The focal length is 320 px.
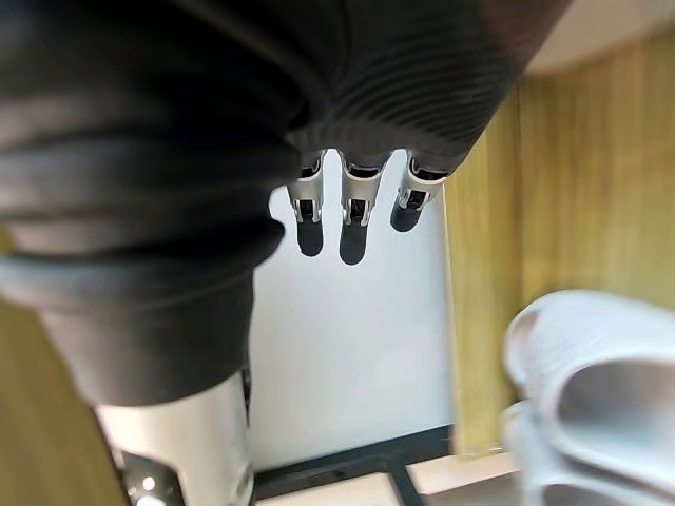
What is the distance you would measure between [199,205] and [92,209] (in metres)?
0.013

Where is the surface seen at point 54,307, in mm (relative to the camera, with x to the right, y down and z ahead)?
(-40, 6, 46)

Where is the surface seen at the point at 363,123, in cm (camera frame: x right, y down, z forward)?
(0.7, -2.9, 6.5)

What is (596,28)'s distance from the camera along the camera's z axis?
0.176 m

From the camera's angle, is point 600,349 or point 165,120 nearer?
point 165,120

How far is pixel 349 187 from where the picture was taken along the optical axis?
131 mm

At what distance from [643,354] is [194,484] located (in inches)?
10.07

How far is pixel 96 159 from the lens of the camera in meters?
0.038

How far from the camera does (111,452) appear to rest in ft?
0.868

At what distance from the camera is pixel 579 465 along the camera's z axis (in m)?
0.229

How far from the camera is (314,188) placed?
0.410 ft

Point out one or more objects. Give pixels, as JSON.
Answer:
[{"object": "slipper", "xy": [600, 378]}]

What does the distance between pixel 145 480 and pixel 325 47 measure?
80 millimetres

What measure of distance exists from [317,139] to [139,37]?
0.129 ft

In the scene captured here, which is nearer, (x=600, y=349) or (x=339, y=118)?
(x=339, y=118)

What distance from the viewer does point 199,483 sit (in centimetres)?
6.2

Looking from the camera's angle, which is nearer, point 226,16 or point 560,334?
point 226,16

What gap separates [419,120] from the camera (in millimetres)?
66
